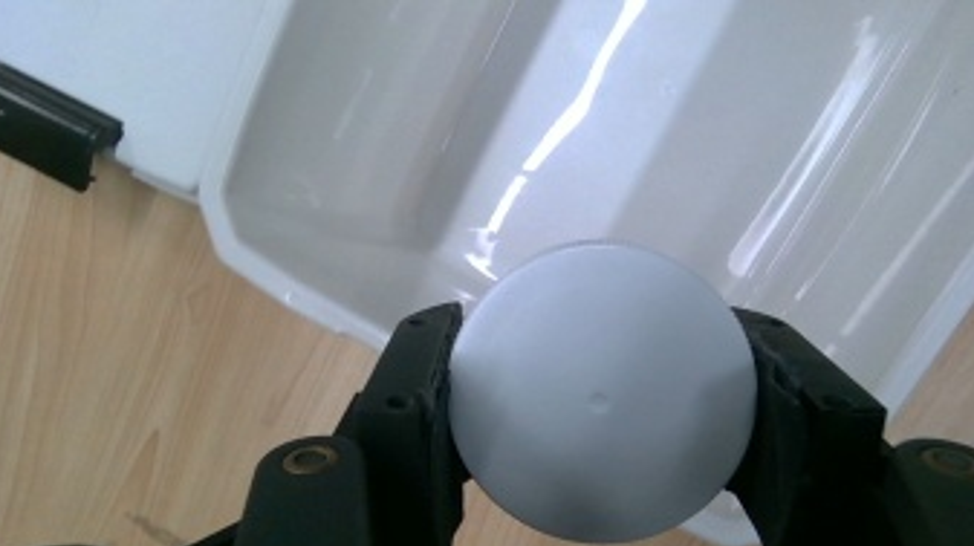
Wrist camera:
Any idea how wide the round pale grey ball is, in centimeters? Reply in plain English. Just about 4.3 cm.
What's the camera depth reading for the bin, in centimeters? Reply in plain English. Roughly 25.4 cm from the viewpoint.
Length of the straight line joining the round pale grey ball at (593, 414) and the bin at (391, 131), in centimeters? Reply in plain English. About 20.3 cm apart.
